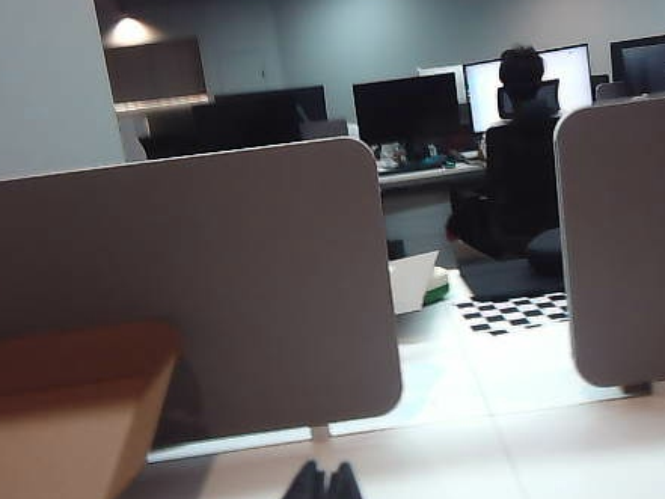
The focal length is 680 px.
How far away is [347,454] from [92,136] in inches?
92.26

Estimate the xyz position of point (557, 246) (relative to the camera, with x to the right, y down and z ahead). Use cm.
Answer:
(42.4, -0.5, 126.4)

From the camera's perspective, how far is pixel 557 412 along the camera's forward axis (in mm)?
785

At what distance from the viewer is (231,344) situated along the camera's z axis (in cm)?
78.4

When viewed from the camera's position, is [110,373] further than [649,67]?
No

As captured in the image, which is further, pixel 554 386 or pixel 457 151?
pixel 457 151

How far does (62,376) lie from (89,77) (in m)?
2.285

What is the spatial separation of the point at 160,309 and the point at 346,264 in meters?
0.209

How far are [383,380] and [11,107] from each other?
2.211 metres

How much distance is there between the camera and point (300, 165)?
738mm

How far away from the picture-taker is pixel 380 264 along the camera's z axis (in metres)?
0.760

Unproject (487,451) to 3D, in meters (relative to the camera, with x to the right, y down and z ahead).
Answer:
(0.164, 0.214, 0.722)

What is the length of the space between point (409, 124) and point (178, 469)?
3418 mm

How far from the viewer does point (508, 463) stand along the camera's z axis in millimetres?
696

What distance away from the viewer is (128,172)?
74.3 cm

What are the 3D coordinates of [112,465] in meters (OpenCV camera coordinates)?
(-0.202, 0.199, 0.666)

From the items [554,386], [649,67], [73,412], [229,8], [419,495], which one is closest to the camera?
[419,495]

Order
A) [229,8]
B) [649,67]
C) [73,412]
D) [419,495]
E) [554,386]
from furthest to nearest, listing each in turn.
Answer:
[229,8] → [649,67] → [554,386] → [73,412] → [419,495]

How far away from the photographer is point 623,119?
709 mm

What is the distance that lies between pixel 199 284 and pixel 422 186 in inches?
119.83

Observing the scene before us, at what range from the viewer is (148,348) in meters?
0.766

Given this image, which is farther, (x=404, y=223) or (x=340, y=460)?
(x=404, y=223)

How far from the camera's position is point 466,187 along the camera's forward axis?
3.539 meters
